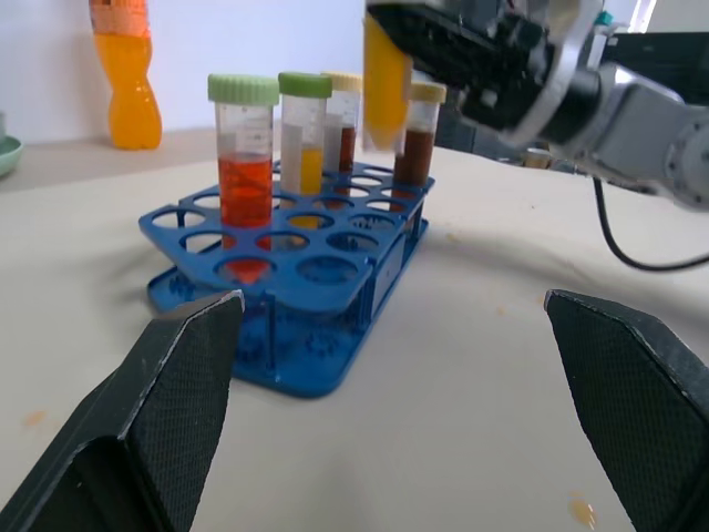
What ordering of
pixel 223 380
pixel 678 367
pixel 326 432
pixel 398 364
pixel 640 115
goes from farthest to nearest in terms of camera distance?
pixel 640 115 > pixel 398 364 > pixel 326 432 > pixel 223 380 > pixel 678 367

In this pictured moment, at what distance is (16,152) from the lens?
1.342 ft

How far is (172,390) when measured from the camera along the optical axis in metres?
0.07

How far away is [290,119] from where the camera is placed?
273 millimetres

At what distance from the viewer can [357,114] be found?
0.34 m

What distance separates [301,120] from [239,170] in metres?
0.07

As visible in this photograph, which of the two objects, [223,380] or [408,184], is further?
[408,184]

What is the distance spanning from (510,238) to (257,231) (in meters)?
0.23

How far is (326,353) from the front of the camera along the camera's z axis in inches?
8.34

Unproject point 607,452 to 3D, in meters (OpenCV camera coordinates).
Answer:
(0.045, 0.034, 0.078)

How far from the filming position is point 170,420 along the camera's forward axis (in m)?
0.07

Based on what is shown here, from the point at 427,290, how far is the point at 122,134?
47.3 centimetres

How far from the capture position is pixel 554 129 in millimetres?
265

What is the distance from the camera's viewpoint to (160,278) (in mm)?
259

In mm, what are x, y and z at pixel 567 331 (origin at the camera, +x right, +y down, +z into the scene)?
(45, 14, 92)

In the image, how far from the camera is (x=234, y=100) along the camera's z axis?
205mm

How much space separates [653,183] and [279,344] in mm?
247

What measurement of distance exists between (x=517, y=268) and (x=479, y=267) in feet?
0.10

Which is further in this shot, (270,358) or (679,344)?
(270,358)

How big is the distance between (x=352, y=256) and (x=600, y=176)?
0.619 feet

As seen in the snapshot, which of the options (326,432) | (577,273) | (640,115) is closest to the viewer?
(326,432)

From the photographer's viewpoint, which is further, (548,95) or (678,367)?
(548,95)

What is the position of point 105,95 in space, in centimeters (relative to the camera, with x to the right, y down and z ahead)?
(-34.2, -23.3, 59.6)
